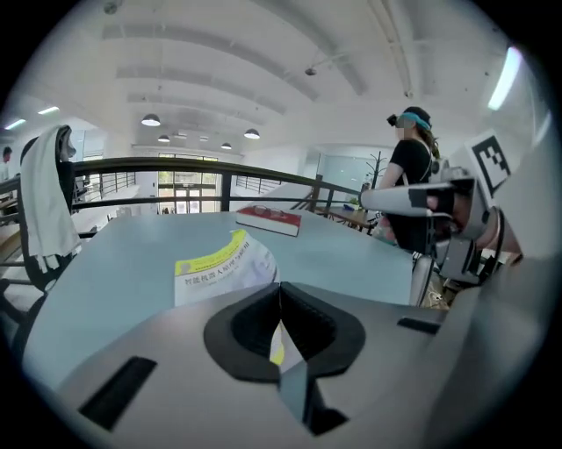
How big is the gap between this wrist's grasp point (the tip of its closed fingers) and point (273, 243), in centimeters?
34.9

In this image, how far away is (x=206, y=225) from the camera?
0.497 m

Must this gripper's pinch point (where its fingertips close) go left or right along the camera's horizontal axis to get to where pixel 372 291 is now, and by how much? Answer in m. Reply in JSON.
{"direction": "right", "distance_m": 0.226}

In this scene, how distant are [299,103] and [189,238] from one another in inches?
207.66

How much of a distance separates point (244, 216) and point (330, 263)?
38.4cm

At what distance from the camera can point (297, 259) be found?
38.3cm

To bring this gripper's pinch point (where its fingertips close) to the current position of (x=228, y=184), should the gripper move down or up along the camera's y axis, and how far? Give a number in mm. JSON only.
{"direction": "up", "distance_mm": 307}

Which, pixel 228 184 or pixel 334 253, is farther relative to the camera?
pixel 228 184

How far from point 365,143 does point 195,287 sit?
4156mm

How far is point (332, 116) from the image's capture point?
319.7cm

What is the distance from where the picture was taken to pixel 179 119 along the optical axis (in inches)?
140.13

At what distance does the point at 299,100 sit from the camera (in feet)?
11.129

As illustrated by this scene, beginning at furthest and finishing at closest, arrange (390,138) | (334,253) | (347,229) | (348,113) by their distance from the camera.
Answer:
(348,113) > (390,138) > (347,229) > (334,253)

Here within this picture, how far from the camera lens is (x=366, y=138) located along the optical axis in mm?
2756

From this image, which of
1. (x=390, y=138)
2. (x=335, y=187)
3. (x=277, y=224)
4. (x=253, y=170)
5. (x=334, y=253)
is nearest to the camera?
(x=334, y=253)

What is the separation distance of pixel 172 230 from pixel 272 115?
5858 mm

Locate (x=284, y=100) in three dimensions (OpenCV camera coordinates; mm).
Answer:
(148, -4092, 3506)

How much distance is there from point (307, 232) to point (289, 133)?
5019mm

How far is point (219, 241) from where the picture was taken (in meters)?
0.403

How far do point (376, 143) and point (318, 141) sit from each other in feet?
5.720

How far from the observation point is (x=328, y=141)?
3508mm

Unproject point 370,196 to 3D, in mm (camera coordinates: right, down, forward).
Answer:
(109, -31, 142)

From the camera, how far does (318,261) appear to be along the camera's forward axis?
1.260 ft

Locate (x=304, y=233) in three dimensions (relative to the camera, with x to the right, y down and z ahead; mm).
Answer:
(105, 53, 579)

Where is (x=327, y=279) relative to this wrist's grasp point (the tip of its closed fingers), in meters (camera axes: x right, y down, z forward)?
(0.111, 0.094, 0.202)

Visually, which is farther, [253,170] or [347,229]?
[253,170]

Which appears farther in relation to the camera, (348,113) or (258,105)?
(258,105)
